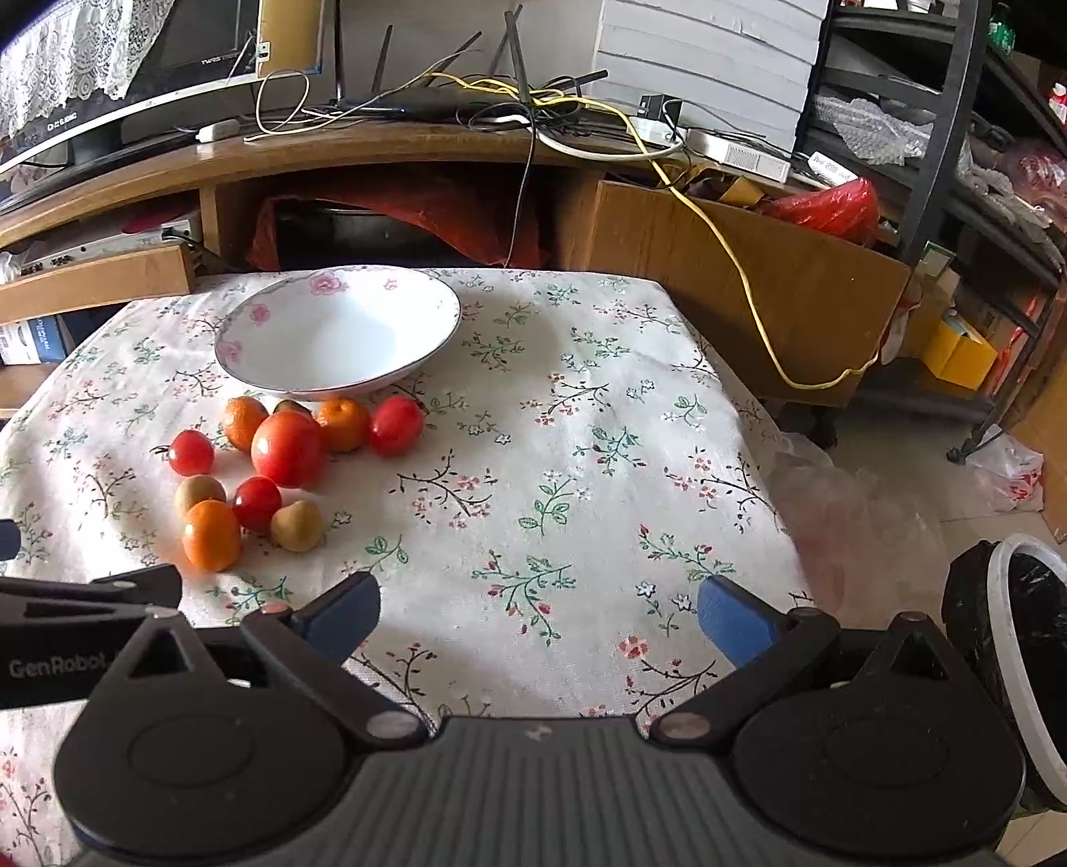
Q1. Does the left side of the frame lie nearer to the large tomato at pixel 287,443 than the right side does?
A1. yes

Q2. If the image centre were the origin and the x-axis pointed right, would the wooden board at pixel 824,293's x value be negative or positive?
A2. positive

